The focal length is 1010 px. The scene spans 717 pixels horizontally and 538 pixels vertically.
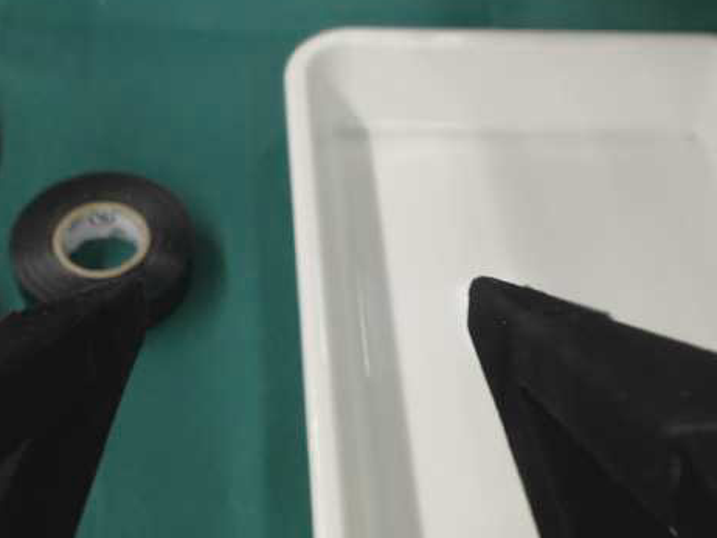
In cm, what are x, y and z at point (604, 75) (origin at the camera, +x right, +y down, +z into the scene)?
(11.1, -8.7, 46.0)

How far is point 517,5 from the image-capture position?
0.531 metres

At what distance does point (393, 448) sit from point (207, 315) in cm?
9.0

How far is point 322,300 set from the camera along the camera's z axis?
13.79 inches

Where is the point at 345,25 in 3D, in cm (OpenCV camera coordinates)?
(-0.7, -12.2, 50.6)

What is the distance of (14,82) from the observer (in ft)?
1.497

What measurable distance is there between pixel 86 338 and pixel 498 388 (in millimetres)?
58

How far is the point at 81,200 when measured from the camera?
1.299 ft

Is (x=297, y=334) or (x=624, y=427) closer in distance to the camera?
(x=624, y=427)

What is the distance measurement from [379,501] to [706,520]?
0.915 ft

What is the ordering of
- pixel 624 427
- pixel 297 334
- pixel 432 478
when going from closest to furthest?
1. pixel 624 427
2. pixel 432 478
3. pixel 297 334

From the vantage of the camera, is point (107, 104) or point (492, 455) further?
point (107, 104)

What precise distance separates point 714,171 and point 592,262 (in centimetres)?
8.7

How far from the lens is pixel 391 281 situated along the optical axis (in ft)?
1.345

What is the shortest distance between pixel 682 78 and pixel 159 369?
0.269m

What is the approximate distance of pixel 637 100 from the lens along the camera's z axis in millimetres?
469

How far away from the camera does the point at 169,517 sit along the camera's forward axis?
0.342 metres

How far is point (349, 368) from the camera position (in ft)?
1.240

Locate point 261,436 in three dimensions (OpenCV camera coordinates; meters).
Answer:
(-0.035, 0.061, 0.364)

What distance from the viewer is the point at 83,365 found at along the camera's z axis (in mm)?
126

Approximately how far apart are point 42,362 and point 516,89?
37.4 cm

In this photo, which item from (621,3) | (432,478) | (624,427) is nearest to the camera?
(624,427)

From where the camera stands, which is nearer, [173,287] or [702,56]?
[173,287]
